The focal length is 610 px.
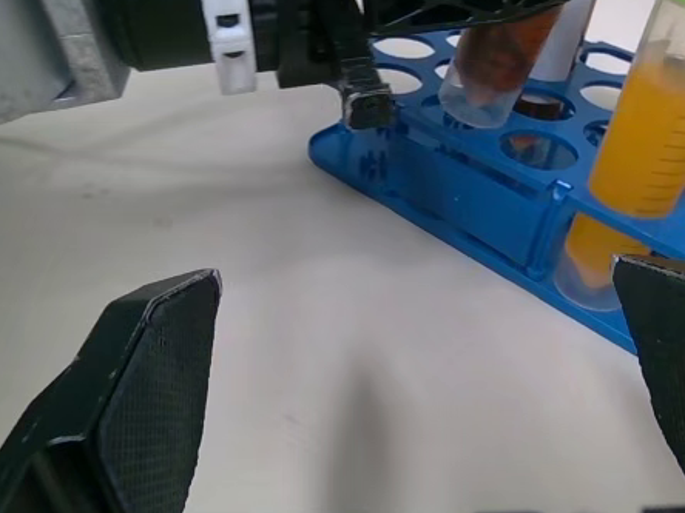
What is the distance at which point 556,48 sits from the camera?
0.25 m

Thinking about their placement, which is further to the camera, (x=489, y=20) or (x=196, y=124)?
(x=196, y=124)

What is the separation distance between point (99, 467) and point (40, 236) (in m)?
0.20

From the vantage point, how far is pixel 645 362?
9.3cm

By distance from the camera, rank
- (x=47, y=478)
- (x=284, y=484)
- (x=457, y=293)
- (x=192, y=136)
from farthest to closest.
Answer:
(x=192, y=136) → (x=457, y=293) → (x=284, y=484) → (x=47, y=478)

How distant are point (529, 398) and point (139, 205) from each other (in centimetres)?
16.8

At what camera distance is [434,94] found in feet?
0.79

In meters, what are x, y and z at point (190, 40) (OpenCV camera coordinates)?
(-0.039, -0.056, 0.161)

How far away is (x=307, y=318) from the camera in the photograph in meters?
0.21

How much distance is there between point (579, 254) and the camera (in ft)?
0.68

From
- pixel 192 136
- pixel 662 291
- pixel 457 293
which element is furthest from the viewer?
pixel 192 136

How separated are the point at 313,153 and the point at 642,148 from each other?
14.2 centimetres

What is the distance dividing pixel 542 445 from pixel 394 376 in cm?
4.9

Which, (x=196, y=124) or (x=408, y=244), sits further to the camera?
(x=196, y=124)

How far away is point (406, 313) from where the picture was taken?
0.701ft

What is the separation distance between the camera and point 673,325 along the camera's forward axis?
0.279 feet

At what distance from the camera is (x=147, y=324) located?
78 mm

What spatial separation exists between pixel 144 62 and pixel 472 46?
4.18 inches

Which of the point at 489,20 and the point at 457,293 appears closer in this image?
the point at 489,20

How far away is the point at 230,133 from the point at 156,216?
0.224ft

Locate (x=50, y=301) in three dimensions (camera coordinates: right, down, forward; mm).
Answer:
(-100, 15, 209)

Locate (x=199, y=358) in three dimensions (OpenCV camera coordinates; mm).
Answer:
(-22, 16, 94)

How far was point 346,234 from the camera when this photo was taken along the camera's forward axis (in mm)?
244
